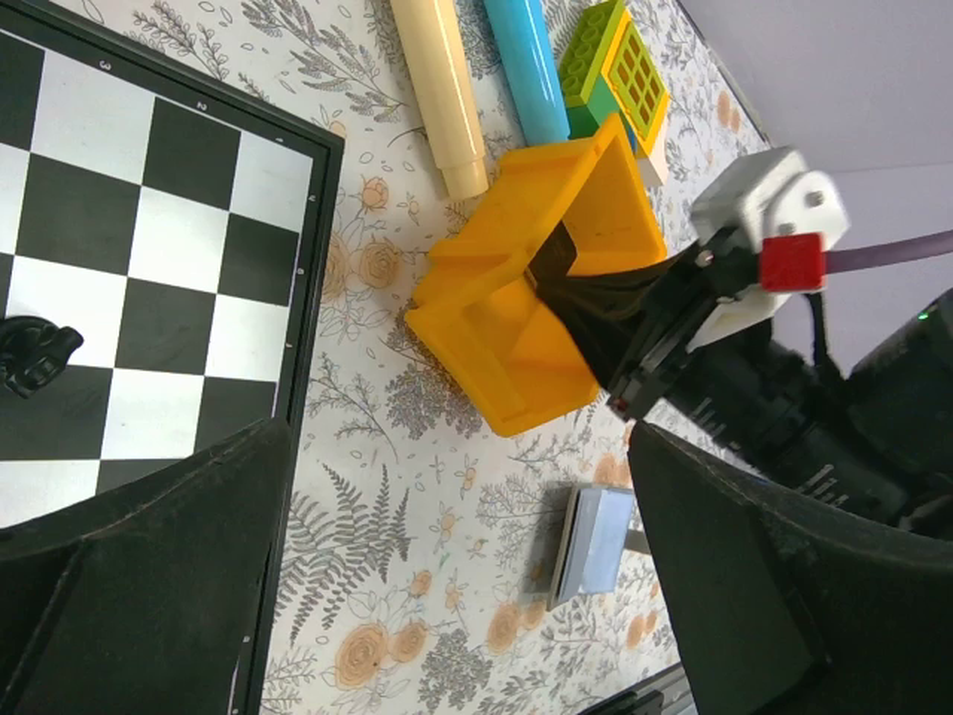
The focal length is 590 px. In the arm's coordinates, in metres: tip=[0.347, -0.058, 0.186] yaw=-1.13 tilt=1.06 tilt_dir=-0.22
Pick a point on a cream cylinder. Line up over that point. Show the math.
Cream cylinder: pixel (428, 29)
Going straight down, the gripper lands at: (202, 377)
Error right in the image ~ 0.120 m
Error up in the image ~ 0.178 m
Image right, in the arm's axes = (cos(yaw), sin(yaw)) = (cos(-1.13), sin(-1.13)) = (0.427, -0.904)
Image up, in the arm's axes = (-sin(yaw), cos(yaw)) = (0.904, 0.427)
Move = error right * image right + error up * image up = 0.120 * (0.427, -0.904) + 0.178 * (0.904, 0.427) = (0.212, -0.032) m
New position = tip + move = (0.347, -0.058) + (0.212, -0.032) = (0.559, -0.090) m
Distance to move = sqrt(0.212**2 + (-0.032)**2) = 0.214 m
Already lined up (within 0.02 m)? 0.214 >= 0.02, so no
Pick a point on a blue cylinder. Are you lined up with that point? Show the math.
Blue cylinder: pixel (538, 81)
Going straight down, the gripper lands at: (202, 377)
Error right in the image ~ 0.217 m
Error up in the image ~ 0.175 m
Image right, in the arm's axes = (cos(yaw), sin(yaw)) = (cos(-1.13), sin(-1.13)) = (0.427, -0.904)
Image up, in the arm's axes = (-sin(yaw), cos(yaw)) = (0.904, 0.427)
Move = error right * image right + error up * image up = 0.217 * (0.427, -0.904) + 0.175 * (0.904, 0.427) = (0.251, -0.121) m
New position = tip + move = (0.347, -0.058) + (0.251, -0.121) = (0.598, -0.179) m
Distance to move = sqrt(0.251**2 + (-0.121)**2) = 0.279 m
Lined up (within 0.02 m)? 0.279 >= 0.02, so no
